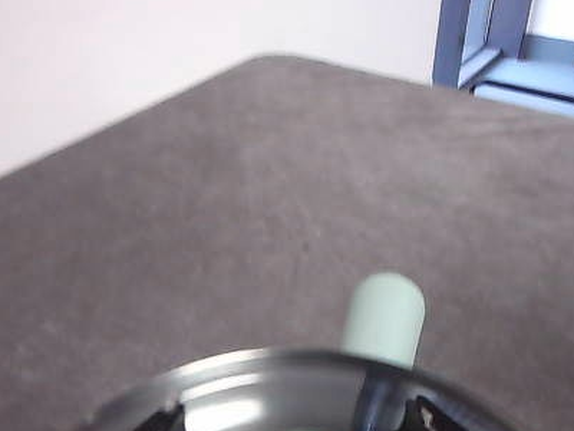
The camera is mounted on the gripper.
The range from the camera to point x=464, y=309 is 451 mm.
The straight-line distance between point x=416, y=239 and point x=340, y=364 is 330 mm.
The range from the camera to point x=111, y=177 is 609 mm.
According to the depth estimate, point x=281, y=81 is 825 mm from the camera.
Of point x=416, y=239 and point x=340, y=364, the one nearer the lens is point x=340, y=364.
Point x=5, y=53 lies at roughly 586 mm from the camera.
